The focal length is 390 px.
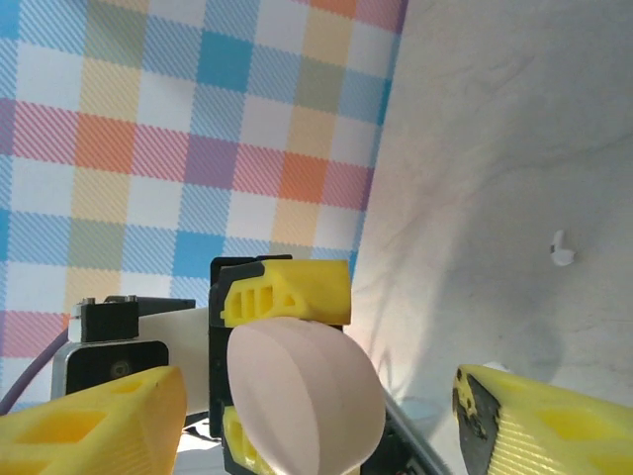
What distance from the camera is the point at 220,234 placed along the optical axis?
2.401 ft

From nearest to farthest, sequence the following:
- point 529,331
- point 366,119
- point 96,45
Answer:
point 529,331, point 96,45, point 366,119

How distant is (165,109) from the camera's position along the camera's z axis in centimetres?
66.4

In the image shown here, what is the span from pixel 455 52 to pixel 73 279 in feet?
2.342

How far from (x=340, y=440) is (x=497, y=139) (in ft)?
1.421

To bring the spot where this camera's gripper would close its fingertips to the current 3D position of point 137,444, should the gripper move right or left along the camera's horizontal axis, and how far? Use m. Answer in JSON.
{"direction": "left", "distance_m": 0.033}

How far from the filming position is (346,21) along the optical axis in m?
0.717

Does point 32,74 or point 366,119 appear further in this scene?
point 366,119

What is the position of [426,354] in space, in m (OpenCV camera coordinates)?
(0.153, 0.154, 0.514)

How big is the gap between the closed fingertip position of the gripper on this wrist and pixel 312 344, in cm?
1.1

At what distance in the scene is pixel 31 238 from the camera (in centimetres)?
64.8

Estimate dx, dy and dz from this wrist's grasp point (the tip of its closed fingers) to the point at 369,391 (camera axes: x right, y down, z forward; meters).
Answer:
(0.013, 0.003, 0.004)

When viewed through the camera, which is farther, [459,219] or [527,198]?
[459,219]

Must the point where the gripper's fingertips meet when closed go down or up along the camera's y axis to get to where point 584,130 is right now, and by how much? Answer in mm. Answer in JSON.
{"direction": "up", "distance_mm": 131}

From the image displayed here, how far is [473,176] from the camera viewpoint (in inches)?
18.43

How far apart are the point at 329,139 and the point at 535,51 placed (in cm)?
40.4

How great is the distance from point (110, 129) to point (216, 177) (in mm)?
189

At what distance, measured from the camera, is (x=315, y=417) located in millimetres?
89

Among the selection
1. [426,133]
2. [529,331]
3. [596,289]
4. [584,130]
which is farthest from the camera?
[426,133]

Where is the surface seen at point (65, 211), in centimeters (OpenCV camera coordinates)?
(-41.7, -4.7, 65.3)

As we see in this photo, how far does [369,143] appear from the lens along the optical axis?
2.552 feet

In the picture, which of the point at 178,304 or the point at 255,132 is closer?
the point at 178,304

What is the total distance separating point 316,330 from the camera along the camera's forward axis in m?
0.108

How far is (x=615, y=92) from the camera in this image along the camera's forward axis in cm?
31.7

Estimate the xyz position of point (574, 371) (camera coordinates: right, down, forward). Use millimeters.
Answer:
(219, 111, 322)

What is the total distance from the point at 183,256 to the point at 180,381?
2.176 feet

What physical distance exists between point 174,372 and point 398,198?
58.0 cm
